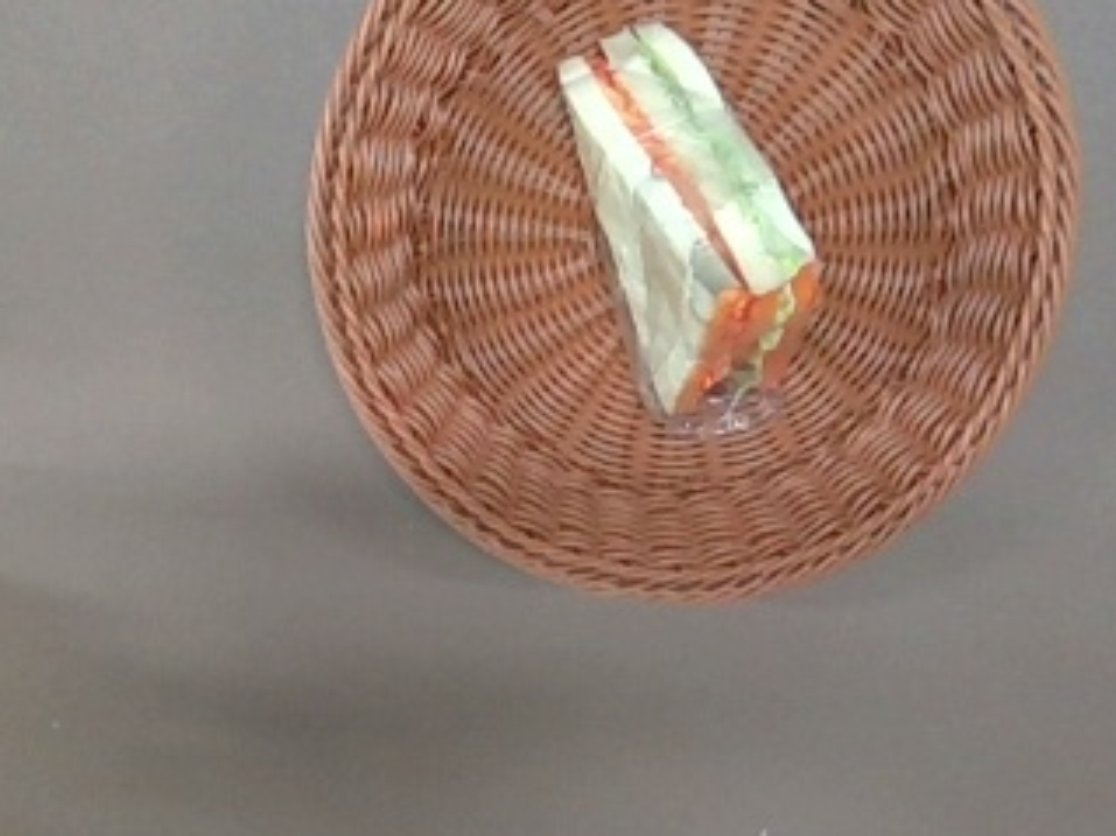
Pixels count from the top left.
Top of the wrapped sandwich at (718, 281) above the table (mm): 133
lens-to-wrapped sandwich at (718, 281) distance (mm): 448
